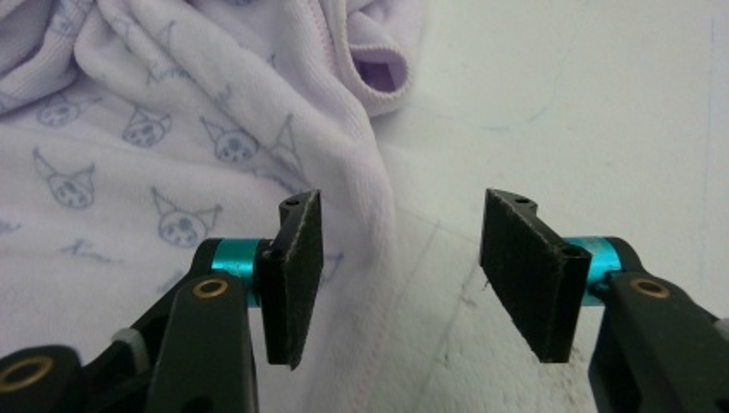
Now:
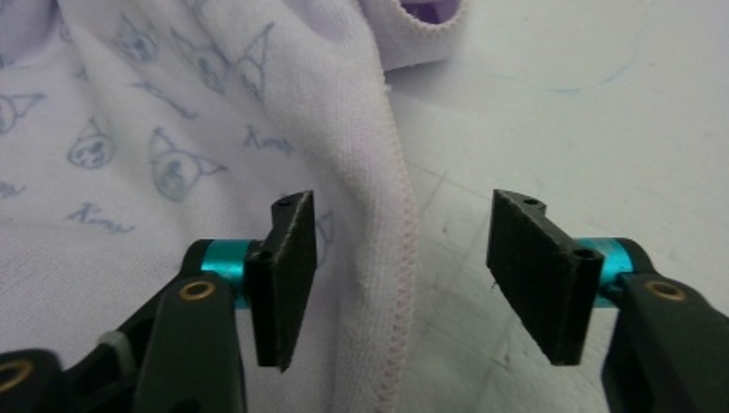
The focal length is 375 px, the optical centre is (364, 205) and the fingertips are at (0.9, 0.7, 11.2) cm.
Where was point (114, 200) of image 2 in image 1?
[106, 237]
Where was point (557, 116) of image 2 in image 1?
[490, 150]
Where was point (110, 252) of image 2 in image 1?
[99, 282]
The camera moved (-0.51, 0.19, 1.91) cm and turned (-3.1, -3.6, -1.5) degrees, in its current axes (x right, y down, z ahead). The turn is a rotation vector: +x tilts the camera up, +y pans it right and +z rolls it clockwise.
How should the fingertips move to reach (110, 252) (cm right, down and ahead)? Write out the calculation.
Same point in image 1: (99, 282)
Lens distortion: small
With the camera's turn undone = (99, 282) rotated by (3.1, 3.6, 1.5) degrees = (133, 252)
Parallax in x = 133 - 110 = 23 px
Pixels from centre = 133 - 364 = -231 px
Depth = (focal length * move right - pixels from centre * move ahead) / parallax = (375 * (-0.51) - (-231) * 1.91) / 23 = (-191.25 - (-441.21)) / 23 = 249.96 / 23 = 10.9 cm
Right of the camera = (x - centre x) * depth / focal length = (110 - 364) * 10.9 / 375 = -7.4 cm
Down from the camera = (y - centre y) * depth / focal length = (252 - 205) * 10.9 / 375 = 1.4 cm
From the fingertips = (right, down, depth) - fingertips = (-7.4, 1.4, 10.9) - (0.9, 0.7, 11.2) = (-8.3, 0.7, -0.3) cm
Would the fingertips close on that exact spot? no
